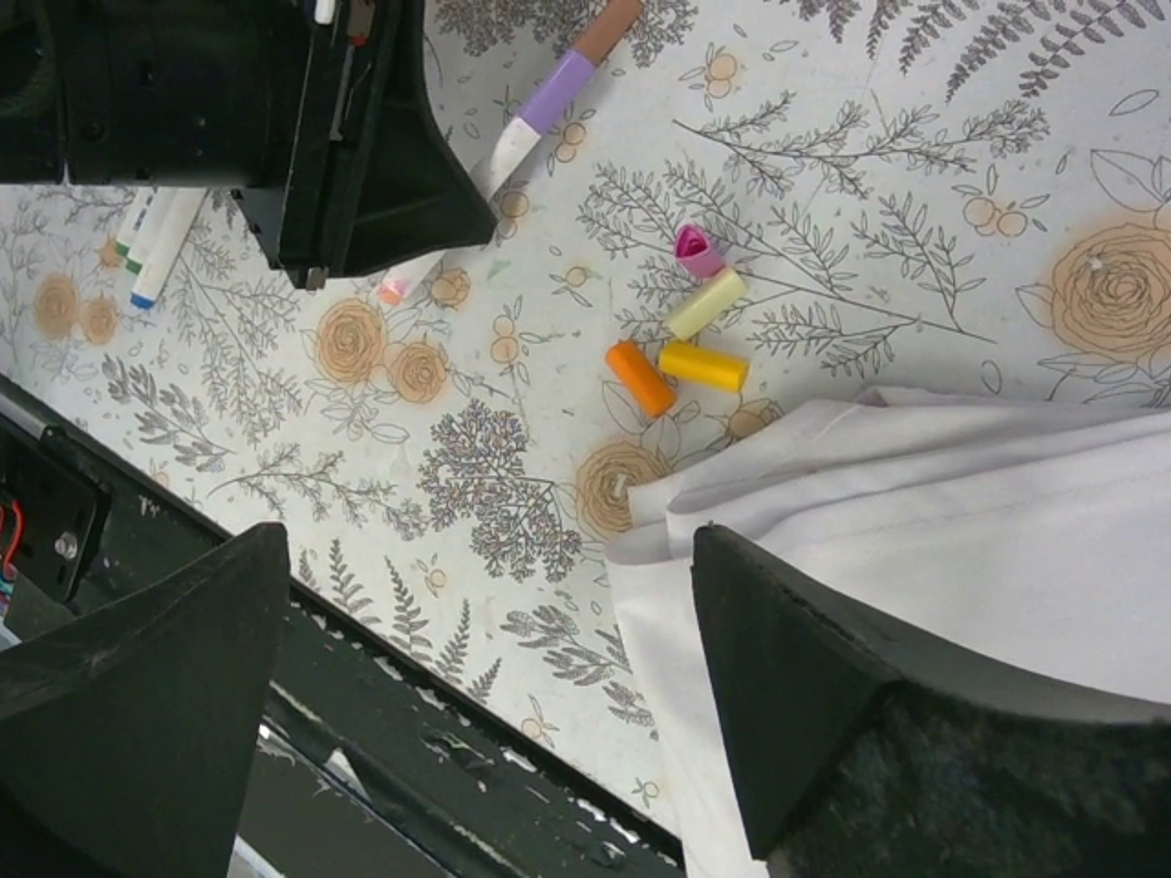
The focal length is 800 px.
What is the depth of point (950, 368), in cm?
26.0
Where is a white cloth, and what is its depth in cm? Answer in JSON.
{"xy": [1032, 525], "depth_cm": 22.6}
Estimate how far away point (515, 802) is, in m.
0.32
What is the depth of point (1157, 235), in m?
0.24
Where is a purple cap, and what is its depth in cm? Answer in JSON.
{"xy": [569, 77], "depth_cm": 31.0}
